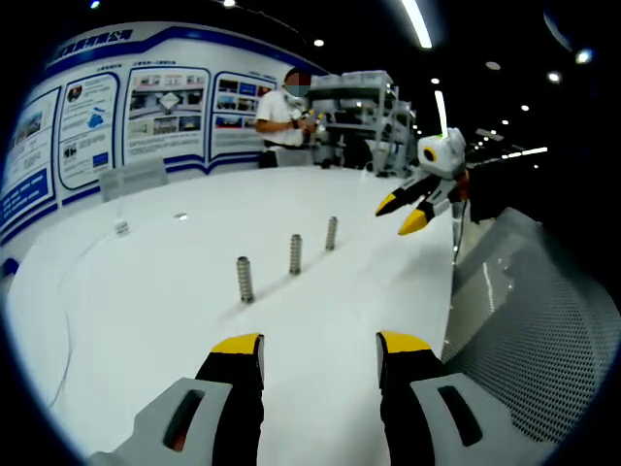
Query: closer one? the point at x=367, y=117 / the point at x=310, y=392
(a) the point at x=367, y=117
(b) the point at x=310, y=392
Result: (b) the point at x=310, y=392
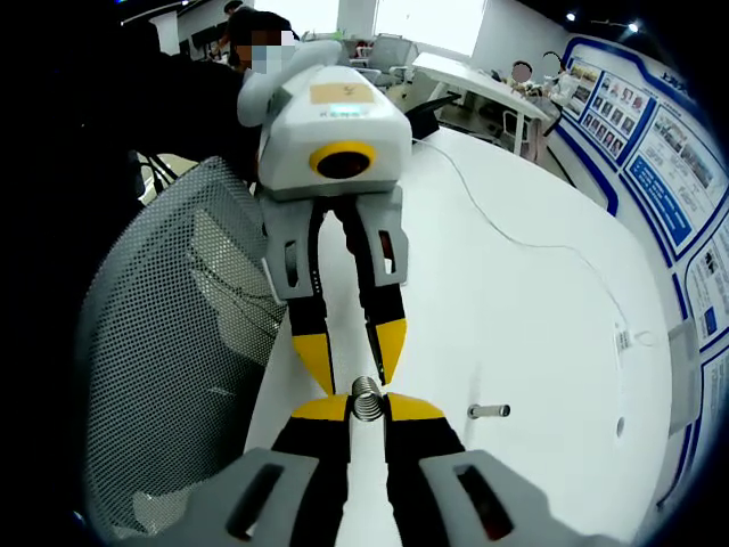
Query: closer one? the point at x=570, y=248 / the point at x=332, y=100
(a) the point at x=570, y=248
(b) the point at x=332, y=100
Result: (b) the point at x=332, y=100
